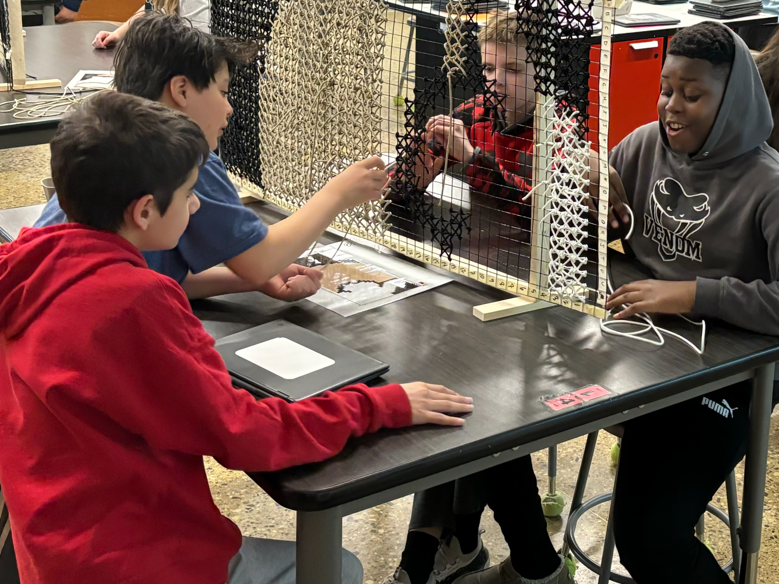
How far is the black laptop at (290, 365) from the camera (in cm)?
142.7
